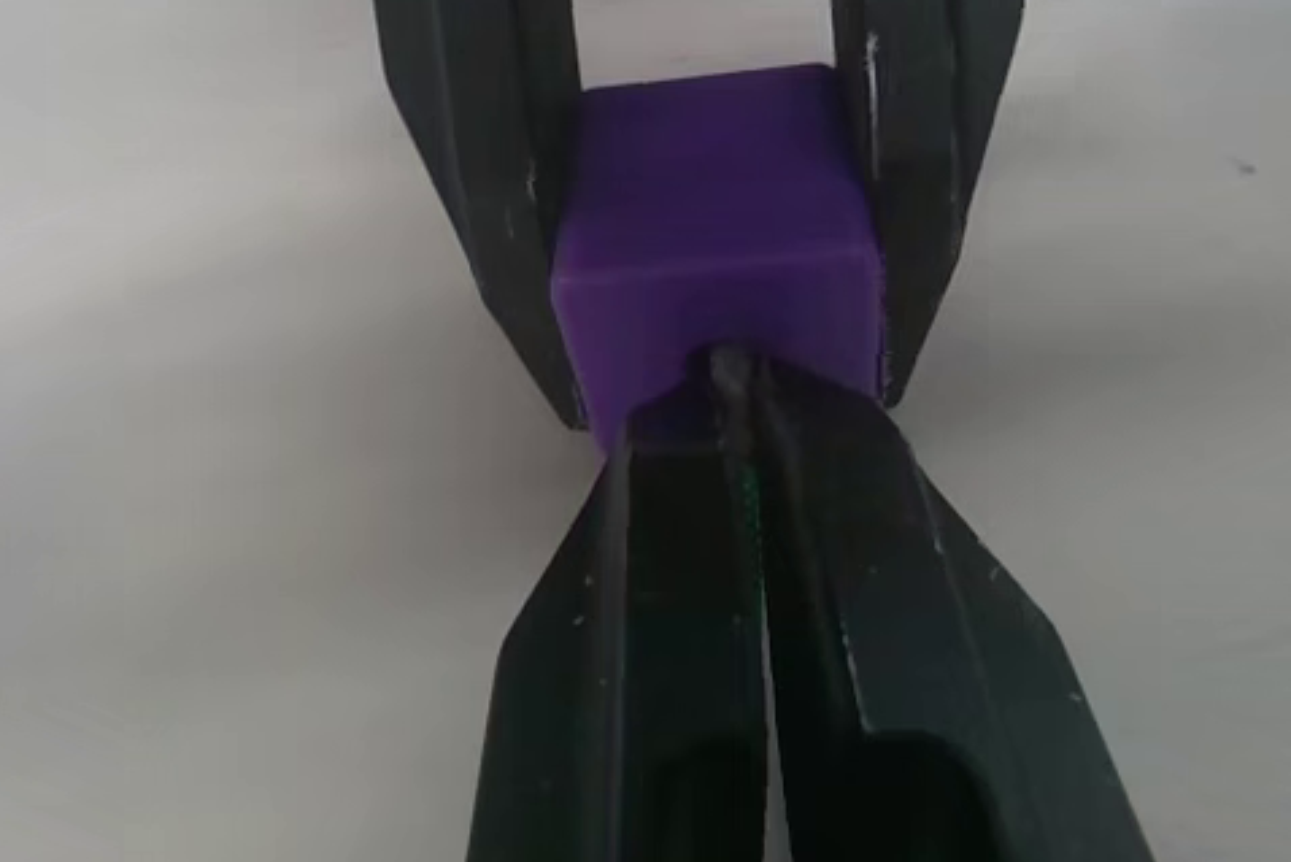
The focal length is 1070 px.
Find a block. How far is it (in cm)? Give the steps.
Position in the image: (717, 217)
Edges: (551, 278), (868, 214)
Apparent size = sqrt((868 - 551)**2 + (278 - 214)**2) = 323 px
True size ~ 2.8 cm
Depth = focal length * true size / apparent size = 1070 * 2.8 / 323 = 9.3 cm
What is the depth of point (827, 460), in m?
0.072
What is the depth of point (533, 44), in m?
0.098
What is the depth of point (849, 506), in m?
0.068
